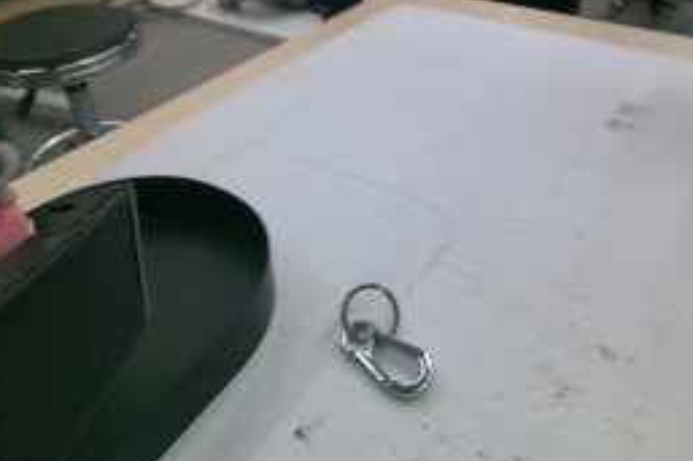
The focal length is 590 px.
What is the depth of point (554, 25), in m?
0.66
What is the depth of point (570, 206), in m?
0.36
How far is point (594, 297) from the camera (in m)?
0.30
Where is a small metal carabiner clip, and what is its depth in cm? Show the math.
Pixel: (362, 341)
Opposite edges: (342, 337), (428, 383)
Apparent span = sqrt((428 - 342)**2 + (383 - 337)**2) = 98 px
Real span ~ 4.5 cm
Distance from the camera = focal length * real span / apparent span = 590 * 4.5 / 98 = 27.1 cm
